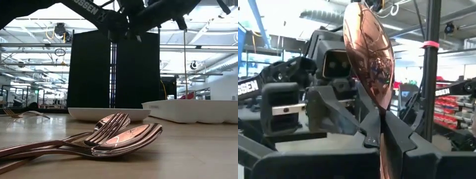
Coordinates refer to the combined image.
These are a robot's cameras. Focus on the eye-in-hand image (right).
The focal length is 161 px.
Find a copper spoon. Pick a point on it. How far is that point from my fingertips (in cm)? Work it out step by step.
Where the fingertips would meet: pixel (384, 119), depth ~ 11.0 cm
Copper spoon: pixel (371, 55), depth ~ 9.4 cm
Forward = object depth - fingertip depth = 9.4 - 11.0 = -1.6 cm
Right of the fingertips ~ -0.9 cm
Down from the fingertips ~ -4.0 cm
Distance = sqrt(forward**2 + right**2 + down**2) = sqrt((-1.6)**2 + (-0.9)**2 + (-4.0)**2) = 4.4 cm
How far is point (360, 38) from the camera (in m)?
0.09
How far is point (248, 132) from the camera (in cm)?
71.7
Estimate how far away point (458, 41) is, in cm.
517.5
